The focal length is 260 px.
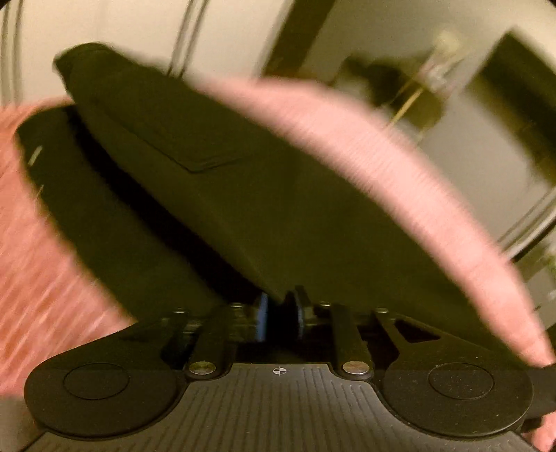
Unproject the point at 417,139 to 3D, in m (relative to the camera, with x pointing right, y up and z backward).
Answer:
(0.977, 0.638, -1.573)

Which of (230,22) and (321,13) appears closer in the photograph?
(230,22)

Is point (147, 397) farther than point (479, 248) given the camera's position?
No

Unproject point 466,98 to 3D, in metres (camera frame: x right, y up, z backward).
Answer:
(1.311, 0.918, -1.292)

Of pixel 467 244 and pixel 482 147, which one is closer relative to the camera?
pixel 467 244

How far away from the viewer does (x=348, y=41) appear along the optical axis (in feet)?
5.84

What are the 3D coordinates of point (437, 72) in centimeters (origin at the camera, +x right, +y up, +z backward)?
(97.0, 96.7, -116.0)

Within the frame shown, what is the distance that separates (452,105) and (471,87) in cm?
22.0

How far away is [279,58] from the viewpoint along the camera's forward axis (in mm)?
2310

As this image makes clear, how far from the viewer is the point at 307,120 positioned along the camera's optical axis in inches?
18.75

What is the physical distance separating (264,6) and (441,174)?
160.0 cm

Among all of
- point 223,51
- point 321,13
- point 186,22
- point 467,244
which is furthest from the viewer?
point 321,13

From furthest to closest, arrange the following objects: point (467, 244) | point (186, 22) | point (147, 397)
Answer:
1. point (186, 22)
2. point (467, 244)
3. point (147, 397)

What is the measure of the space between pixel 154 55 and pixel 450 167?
6.376ft

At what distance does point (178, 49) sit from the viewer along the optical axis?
88.2 cm

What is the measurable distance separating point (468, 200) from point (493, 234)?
0.33 meters

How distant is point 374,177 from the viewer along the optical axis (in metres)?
0.43

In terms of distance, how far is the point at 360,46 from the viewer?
1718 mm

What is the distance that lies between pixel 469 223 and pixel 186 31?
1.25 metres

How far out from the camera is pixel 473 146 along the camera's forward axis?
1.38 m

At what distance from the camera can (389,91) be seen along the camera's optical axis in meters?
1.51

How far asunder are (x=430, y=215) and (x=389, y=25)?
1.98 meters

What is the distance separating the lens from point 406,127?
1.60 m
